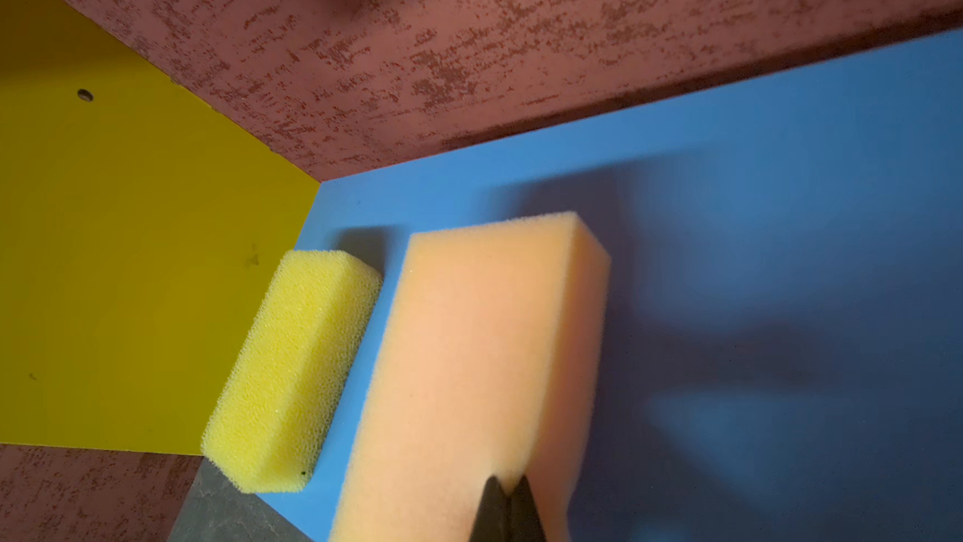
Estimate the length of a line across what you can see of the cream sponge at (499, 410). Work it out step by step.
True size ~ 7.2 cm
Opposite edges: (367, 395), (589, 421)
Apparent size = sqrt((589 - 367)**2 + (421 - 395)**2) = 224 px
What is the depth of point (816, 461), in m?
0.090
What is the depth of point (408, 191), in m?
0.231
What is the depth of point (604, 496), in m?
0.113
